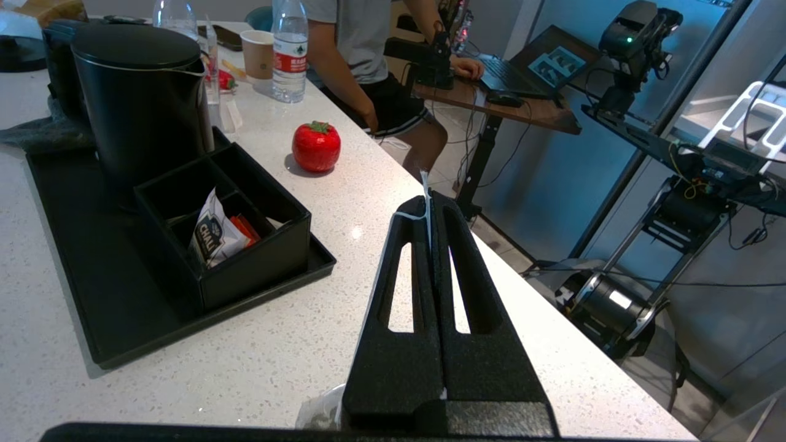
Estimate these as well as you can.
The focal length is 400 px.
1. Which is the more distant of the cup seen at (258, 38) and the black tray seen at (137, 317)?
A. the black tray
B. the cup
B
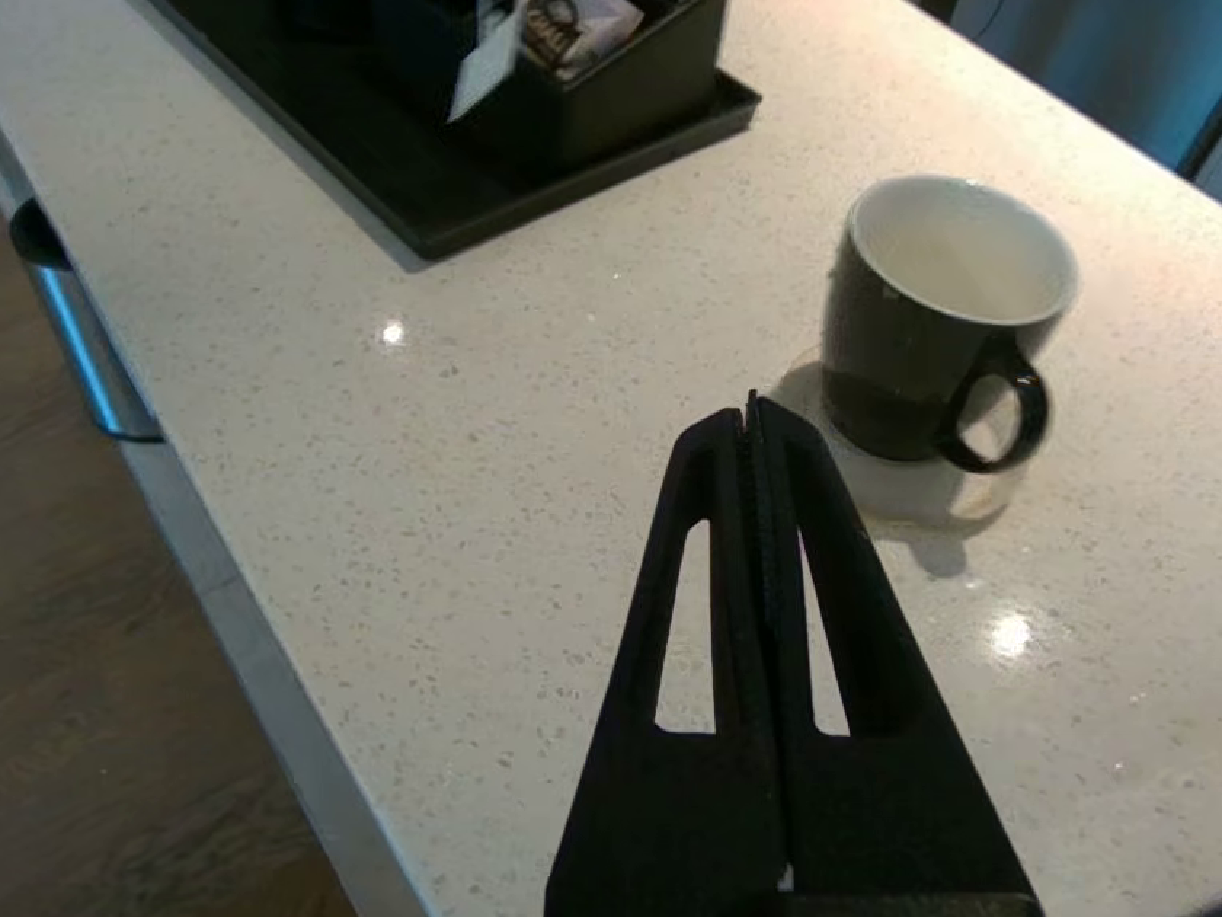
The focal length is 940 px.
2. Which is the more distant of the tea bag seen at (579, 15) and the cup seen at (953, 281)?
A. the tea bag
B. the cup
A
